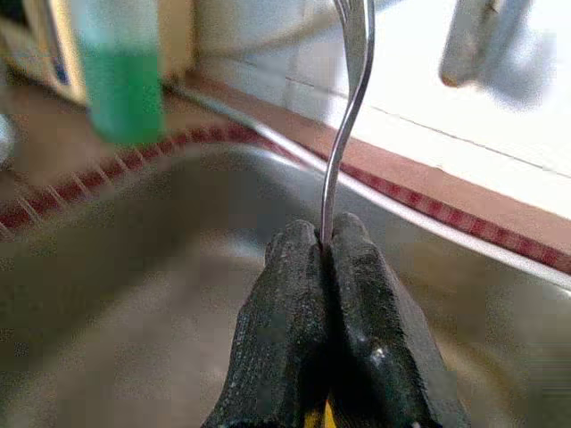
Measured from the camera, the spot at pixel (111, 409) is 29 centimetres away.
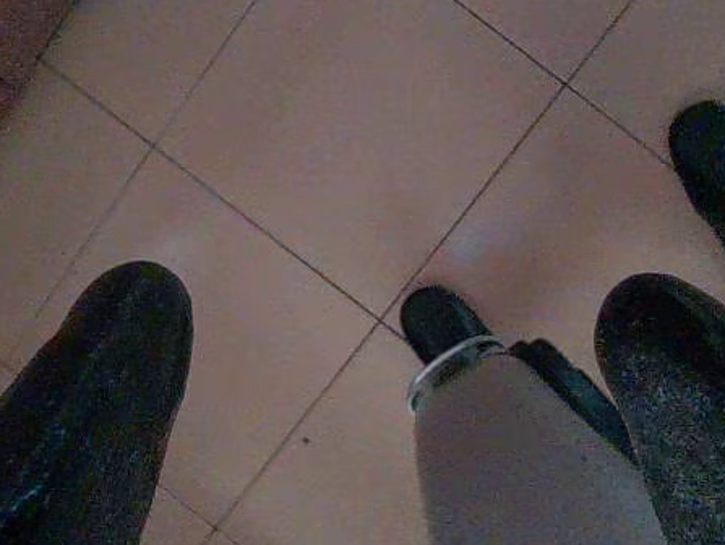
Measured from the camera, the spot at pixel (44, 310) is 71 centimetres away.
